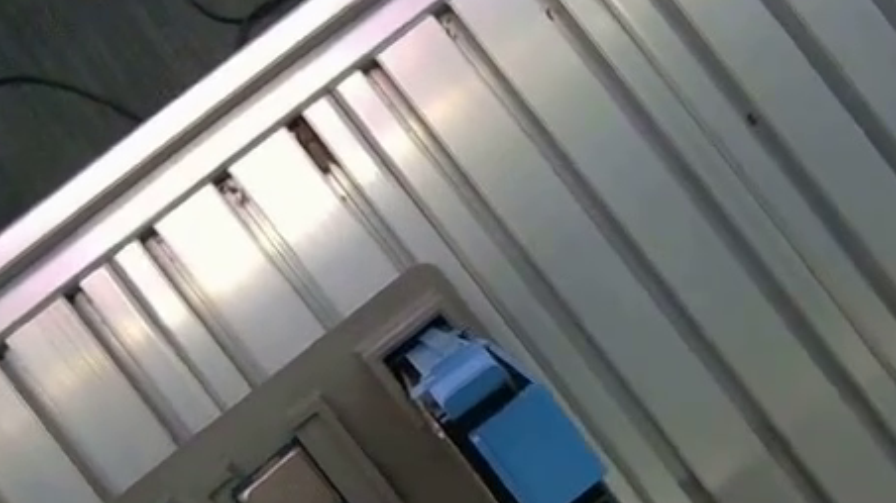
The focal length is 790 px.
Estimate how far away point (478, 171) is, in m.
0.340
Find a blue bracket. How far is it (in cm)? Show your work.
Location: (528, 438)
Opposite edges: (473, 444), (536, 382)
Apparent size = √((536 - 473)² + (444 - 382)²) = 88 px
Actual size ≈ 2.0 cm
Depth = focal length × actual size / apparent size = 790 × 2.0 / 88 = 18.0 cm
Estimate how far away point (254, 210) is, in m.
0.346
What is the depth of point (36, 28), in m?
1.178
